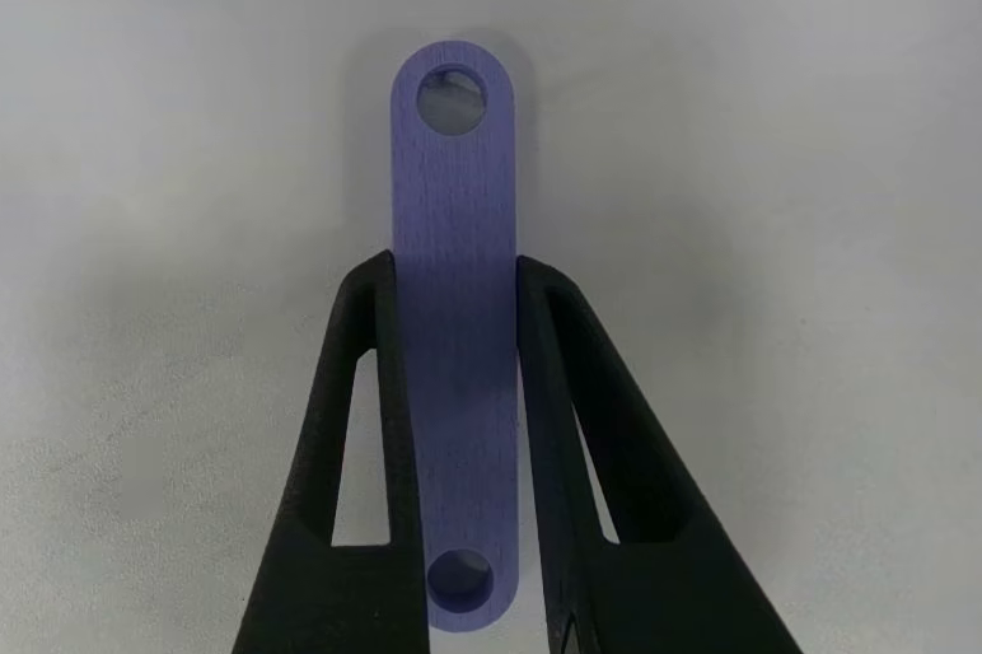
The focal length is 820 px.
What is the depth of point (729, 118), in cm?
12.1
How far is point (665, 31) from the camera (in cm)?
12.0
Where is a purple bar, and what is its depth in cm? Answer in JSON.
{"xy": [449, 168], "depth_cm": 11.1}
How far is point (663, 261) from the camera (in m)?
0.123
